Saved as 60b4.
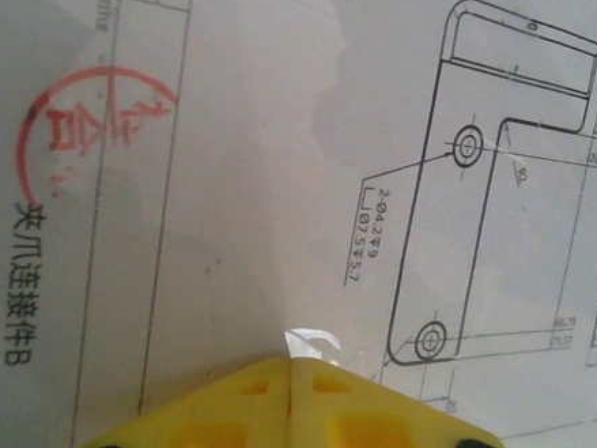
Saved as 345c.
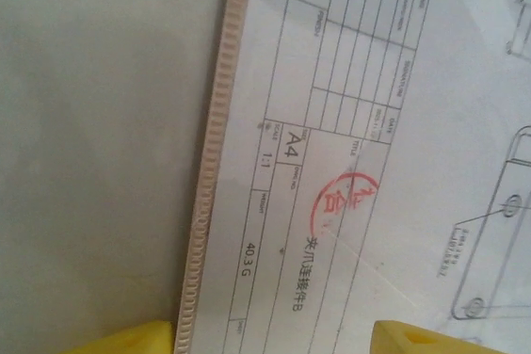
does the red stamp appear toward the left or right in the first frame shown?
left

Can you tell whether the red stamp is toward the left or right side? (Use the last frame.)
right

